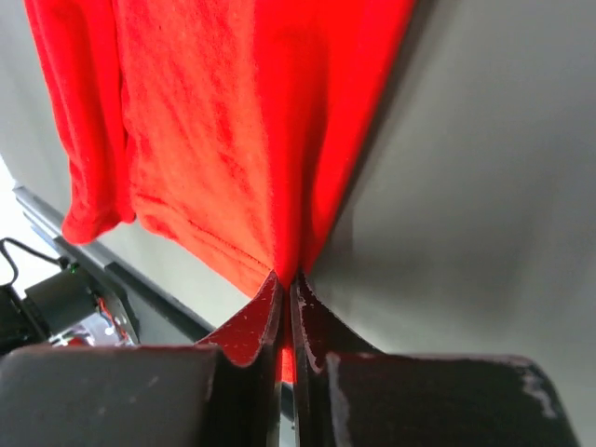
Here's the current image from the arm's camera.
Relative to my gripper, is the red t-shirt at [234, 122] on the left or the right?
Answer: Left
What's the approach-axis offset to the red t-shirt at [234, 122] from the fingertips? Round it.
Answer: 0.03 metres
